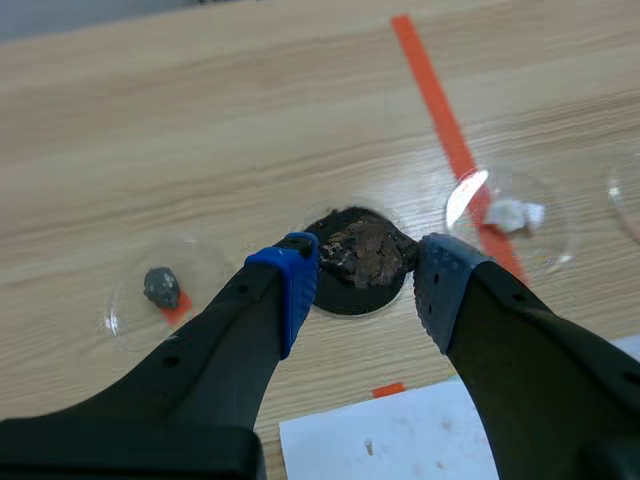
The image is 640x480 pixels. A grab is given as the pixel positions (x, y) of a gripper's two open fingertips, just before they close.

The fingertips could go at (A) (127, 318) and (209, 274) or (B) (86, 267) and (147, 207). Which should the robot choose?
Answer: A

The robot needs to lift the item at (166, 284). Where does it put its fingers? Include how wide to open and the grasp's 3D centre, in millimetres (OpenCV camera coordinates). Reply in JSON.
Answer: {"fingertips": [[137, 298], [195, 283]], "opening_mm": 41, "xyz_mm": [-111, 31, 278]}

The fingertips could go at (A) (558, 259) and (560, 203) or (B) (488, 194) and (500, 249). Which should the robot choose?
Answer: B

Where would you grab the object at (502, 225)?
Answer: [[502, 195], [513, 248]]

